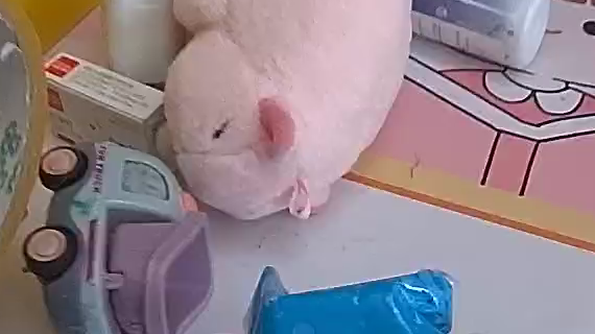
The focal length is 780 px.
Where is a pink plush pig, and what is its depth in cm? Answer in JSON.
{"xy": [282, 62], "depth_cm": 22.0}
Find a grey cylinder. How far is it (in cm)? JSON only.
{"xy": [475, 4], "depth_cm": 28.2}
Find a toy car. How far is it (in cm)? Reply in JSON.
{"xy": [120, 249], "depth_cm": 19.6}
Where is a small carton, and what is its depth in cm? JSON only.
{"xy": [99, 98], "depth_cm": 24.9}
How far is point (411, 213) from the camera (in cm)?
25.0
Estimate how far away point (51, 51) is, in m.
0.315
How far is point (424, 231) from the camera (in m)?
0.246
